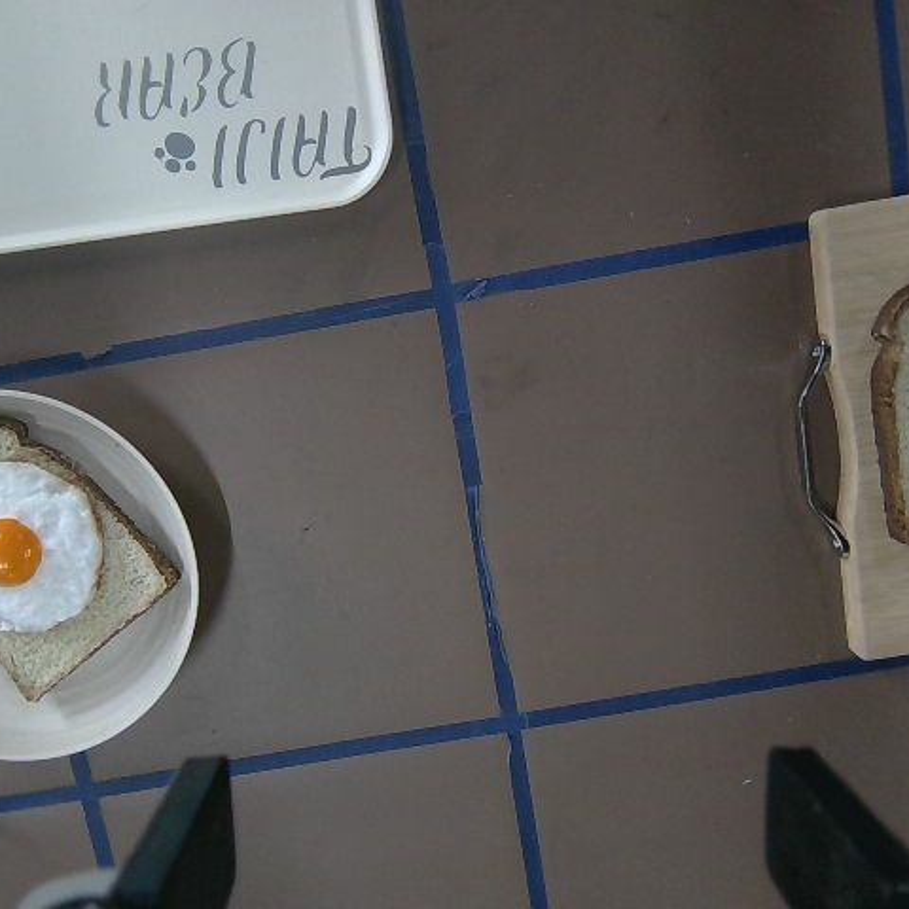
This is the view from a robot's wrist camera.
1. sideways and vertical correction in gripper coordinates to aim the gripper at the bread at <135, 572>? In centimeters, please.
Left by 17cm / down by 3cm
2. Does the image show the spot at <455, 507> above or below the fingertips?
Above
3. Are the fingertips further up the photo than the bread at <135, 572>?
No
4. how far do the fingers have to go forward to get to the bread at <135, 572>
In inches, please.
12in
